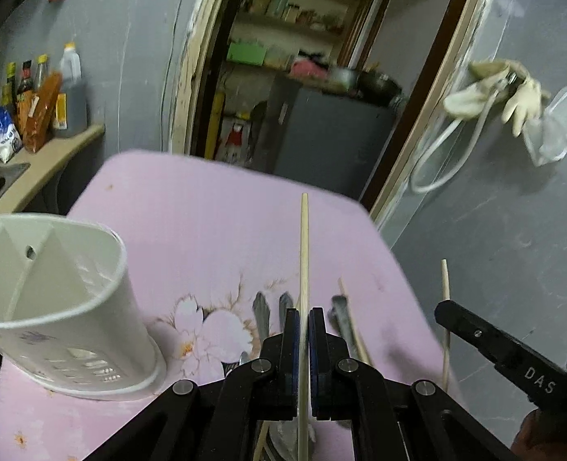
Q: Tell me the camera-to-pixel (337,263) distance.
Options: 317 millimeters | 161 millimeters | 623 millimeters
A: 317 millimeters
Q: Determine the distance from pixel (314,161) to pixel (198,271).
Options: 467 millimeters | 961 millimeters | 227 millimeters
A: 961 millimeters
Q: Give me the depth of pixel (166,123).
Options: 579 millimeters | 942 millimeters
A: 579 millimeters
